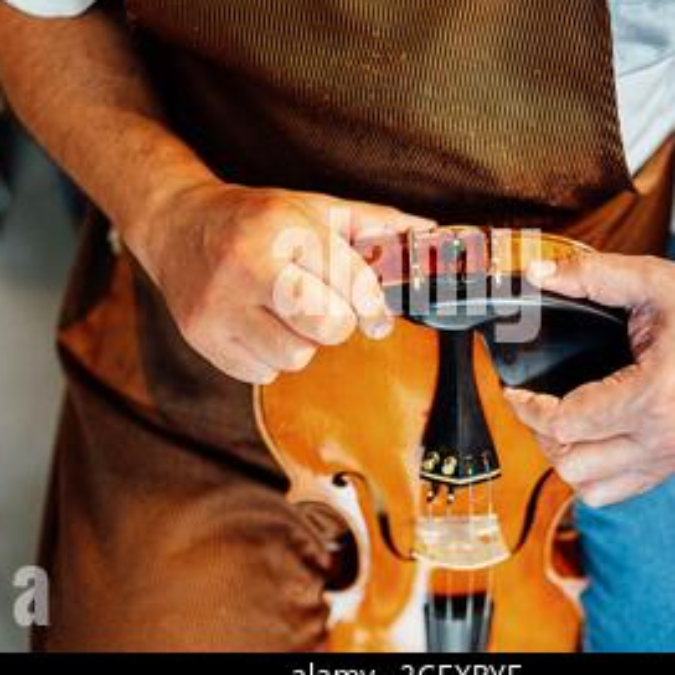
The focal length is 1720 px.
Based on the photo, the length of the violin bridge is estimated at 43 millimeters.
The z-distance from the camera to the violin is 761 millimeters.
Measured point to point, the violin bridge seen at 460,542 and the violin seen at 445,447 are 59 millimeters apart.
